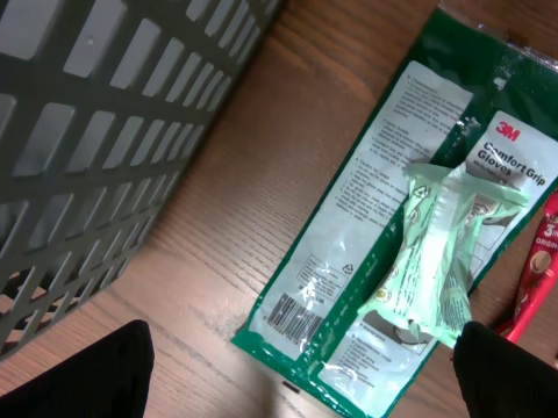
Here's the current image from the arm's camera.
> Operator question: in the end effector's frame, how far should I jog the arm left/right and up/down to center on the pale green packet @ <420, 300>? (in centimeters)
right by 7.7 centimeters, down by 8.7 centimeters
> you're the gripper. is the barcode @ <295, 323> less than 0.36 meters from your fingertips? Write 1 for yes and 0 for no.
1
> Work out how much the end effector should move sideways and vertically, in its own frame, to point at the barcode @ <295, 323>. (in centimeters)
left by 0.3 centimeters, down by 13.7 centimeters
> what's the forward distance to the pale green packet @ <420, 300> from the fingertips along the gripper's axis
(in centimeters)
12.1 centimeters
